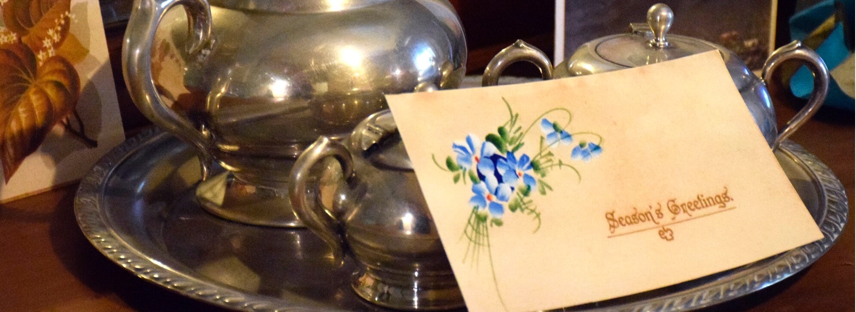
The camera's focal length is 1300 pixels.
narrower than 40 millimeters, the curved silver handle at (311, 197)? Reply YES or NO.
YES
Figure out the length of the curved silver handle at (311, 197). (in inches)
2 inches
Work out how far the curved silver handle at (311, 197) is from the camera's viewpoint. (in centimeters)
54 centimeters
